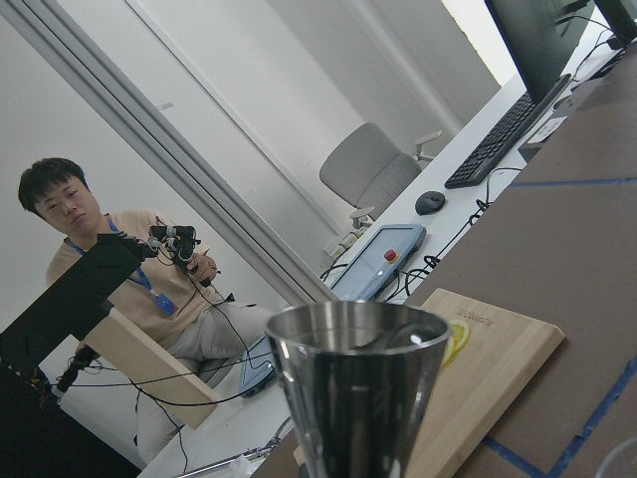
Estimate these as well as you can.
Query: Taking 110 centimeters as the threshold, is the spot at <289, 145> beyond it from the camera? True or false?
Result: true
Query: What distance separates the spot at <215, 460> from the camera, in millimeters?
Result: 1080 millimeters
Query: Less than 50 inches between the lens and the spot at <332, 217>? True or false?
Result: false
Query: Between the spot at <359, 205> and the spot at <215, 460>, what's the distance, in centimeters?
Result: 149.1 centimeters
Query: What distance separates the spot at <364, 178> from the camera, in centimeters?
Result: 236.9 centimeters
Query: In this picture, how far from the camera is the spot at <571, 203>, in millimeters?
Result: 666 millimeters
